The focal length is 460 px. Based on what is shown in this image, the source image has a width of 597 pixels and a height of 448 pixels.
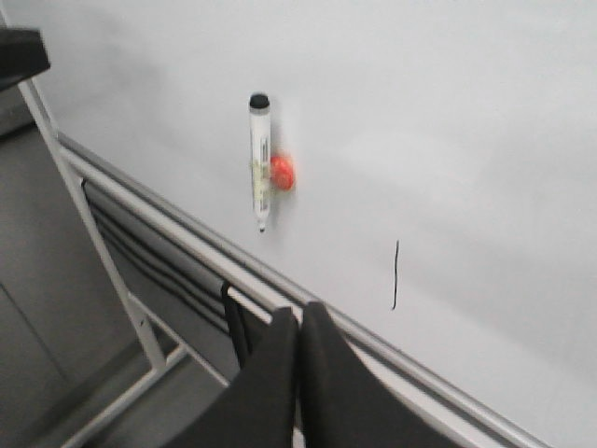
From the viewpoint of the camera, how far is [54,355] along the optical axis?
44.95 inches

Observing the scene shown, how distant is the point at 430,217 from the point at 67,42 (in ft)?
1.565

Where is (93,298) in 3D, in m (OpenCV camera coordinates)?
(-0.521, 0.209, 1.148)

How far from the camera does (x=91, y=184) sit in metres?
0.804

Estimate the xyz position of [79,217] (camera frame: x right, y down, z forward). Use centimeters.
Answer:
(-48.9, 0.8, 101.0)

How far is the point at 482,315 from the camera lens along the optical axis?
0.311 metres

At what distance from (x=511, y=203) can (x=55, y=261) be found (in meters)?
1.019

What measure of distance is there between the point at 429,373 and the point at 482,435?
0.238 ft

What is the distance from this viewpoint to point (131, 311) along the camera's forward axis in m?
1.122

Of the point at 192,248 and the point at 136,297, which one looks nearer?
the point at 192,248

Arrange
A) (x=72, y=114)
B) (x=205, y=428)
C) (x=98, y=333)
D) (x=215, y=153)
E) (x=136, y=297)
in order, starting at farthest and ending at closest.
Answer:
(x=98, y=333) > (x=136, y=297) > (x=72, y=114) > (x=215, y=153) > (x=205, y=428)

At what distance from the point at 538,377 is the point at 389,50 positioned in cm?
23.2

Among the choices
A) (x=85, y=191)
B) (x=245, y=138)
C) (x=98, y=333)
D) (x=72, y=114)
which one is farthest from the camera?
(x=98, y=333)

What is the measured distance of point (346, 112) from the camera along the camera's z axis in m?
0.299

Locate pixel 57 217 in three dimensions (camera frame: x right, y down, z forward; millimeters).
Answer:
(-519, 6, 975)

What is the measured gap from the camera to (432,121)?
0.259 metres

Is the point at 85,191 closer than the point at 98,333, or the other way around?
the point at 85,191

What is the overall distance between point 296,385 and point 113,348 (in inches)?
52.84

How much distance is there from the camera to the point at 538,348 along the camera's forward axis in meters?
0.293

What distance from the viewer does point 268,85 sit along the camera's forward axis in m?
0.338

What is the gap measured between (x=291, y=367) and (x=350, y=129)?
0.786 feet

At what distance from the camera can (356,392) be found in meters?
0.074

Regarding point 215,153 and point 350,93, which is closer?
point 350,93
